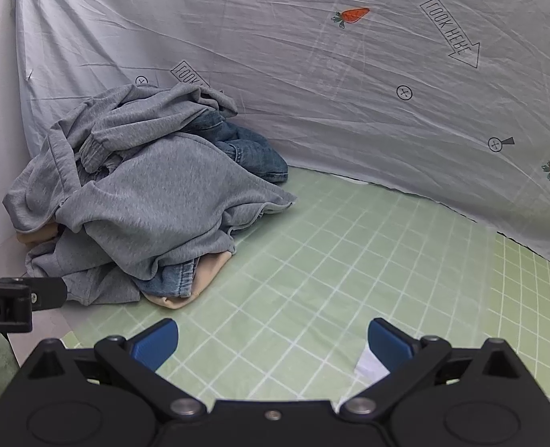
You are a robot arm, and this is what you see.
Q: Which one is deeper in the image, point (323, 89) or point (344, 332)?
A: Point (323, 89), it's more distant.
Q: Which one is deeper in the image, point (68, 435) or point (281, 357)?
A: Point (281, 357), it's more distant.
Q: Which one is deeper in the image, point (329, 14) or point (82, 235)?
A: Point (329, 14), it's more distant.
Q: From this vantage point, how far off is point (355, 19)? Answer in cm.
A: Looks like 43.8 cm.
Q: How long would a straight line from point (281, 357) to point (355, 19) be? Answer in cm.
A: Looks like 55.2 cm.
Q: How far would I have to move to get from point (68, 435) to point (344, 332) in a straight line? Answer in cm.
A: Roughly 30.3 cm in a straight line.
